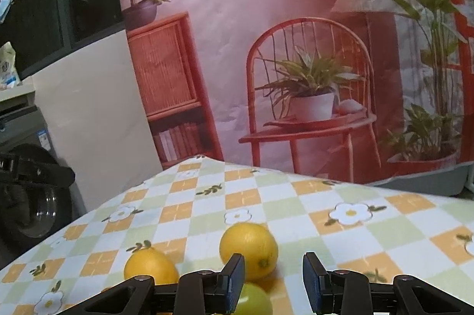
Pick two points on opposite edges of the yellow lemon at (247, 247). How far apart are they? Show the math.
Real size: about 6.1 cm
Edges: (226, 230), (274, 268)
Size in the image = sqrt((274 - 226)^2 + (268 - 230)^2) = 61 px
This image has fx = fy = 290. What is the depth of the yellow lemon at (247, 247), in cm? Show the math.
Distance from the camera = focal length * real size / size in the image = 290 * 6.1 / 61 = 29.0 cm
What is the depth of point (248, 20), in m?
0.752
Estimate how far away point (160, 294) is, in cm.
9.0
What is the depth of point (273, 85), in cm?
85.0
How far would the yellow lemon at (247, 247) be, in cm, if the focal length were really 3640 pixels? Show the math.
Distance from the camera = focal length * real size / size in the image = 3640 * 6.1 / 61 = 364.0 cm
